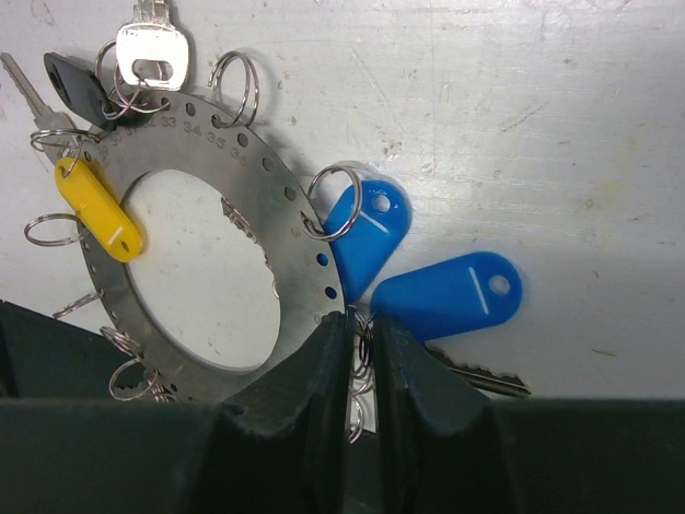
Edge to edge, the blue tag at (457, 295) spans 22 mm.
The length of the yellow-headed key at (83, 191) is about 48 mm.
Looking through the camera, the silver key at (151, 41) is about 150 mm away.
